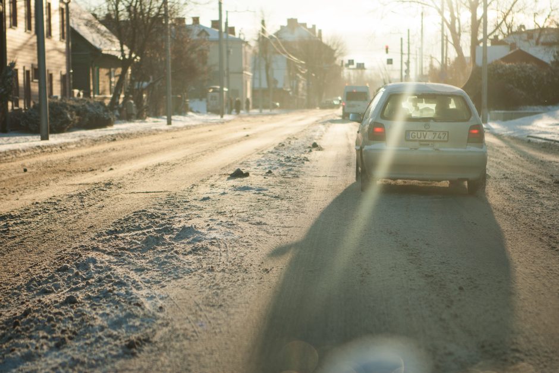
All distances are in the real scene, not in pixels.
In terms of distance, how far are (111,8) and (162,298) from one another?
35654 mm

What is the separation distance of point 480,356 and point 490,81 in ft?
141

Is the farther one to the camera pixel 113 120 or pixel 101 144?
pixel 113 120

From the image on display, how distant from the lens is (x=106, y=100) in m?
48.9

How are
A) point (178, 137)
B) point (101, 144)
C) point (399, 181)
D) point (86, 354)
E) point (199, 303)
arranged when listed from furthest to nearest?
point (178, 137)
point (101, 144)
point (399, 181)
point (199, 303)
point (86, 354)

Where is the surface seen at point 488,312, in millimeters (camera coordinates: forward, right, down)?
(4707, 1272, 767)

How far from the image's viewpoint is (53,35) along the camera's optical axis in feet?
125

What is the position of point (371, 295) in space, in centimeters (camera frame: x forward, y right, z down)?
(511, 61, 72)

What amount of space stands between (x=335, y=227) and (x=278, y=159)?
8.28 m

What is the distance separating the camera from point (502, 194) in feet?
34.4

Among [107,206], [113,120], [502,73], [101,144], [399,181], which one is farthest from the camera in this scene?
[502,73]

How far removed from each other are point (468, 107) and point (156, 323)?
6948mm

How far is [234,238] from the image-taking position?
7023 mm

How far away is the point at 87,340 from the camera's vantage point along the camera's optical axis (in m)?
4.16

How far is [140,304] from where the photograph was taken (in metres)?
4.82

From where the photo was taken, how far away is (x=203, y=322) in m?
4.51

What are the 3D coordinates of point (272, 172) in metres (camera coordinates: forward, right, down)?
(13.22, -0.13, -0.24)

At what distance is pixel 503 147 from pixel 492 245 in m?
15.2

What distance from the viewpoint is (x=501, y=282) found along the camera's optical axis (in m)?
5.48

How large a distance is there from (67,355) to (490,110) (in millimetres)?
42987

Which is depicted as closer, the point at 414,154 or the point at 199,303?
the point at 199,303

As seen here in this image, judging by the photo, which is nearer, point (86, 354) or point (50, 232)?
point (86, 354)

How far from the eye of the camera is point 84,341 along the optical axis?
4148 millimetres
